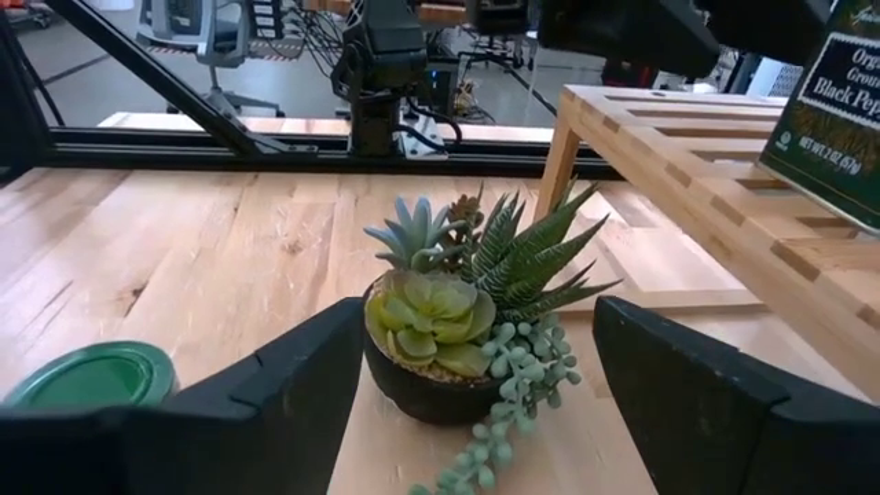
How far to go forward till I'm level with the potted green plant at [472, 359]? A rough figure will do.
about 8 centimetres

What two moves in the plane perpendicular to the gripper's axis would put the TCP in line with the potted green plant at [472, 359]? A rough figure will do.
1 centimetre right, then 7 centimetres down

